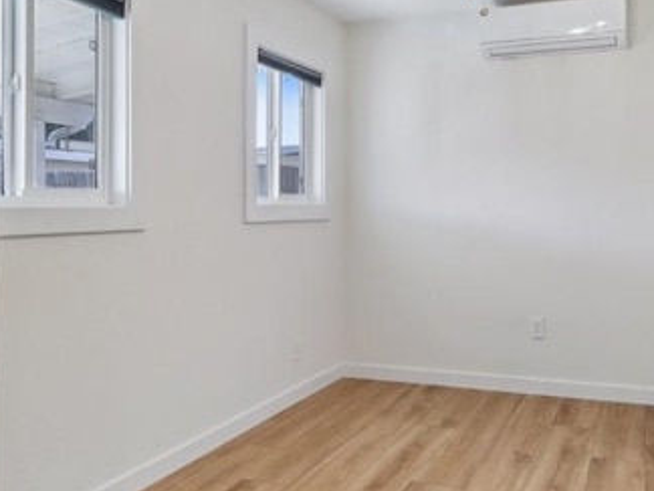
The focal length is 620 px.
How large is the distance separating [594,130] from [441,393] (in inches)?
72.7

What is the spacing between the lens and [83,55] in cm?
254

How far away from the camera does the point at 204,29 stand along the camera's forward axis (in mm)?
2943

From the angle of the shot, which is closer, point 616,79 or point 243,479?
point 243,479

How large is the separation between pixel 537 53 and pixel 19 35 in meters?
2.64

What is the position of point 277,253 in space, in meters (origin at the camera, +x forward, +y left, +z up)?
(3.54, 0.25, -0.04)

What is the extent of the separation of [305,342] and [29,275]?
1.88m

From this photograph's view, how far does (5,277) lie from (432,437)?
78.2 inches

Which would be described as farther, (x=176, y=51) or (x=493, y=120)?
(x=493, y=120)

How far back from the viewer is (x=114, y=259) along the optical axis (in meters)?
2.55

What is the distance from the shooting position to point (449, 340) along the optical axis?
3.96 m

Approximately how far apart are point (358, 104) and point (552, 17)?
1398 mm

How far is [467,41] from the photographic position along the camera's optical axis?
376 centimetres

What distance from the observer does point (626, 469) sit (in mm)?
2587

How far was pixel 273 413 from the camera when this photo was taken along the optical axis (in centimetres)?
352

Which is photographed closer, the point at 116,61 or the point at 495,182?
the point at 116,61

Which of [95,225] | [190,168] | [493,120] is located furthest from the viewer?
[493,120]

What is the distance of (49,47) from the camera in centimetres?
240

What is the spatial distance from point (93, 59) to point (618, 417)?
10.1 feet

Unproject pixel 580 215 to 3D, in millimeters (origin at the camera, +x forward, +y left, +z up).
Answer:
(3500, -1513, 178)

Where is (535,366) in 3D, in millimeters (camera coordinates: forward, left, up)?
(3695, -1284, -739)

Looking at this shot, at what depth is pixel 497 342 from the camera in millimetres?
3803

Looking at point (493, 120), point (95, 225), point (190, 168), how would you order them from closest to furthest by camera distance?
point (95, 225)
point (190, 168)
point (493, 120)
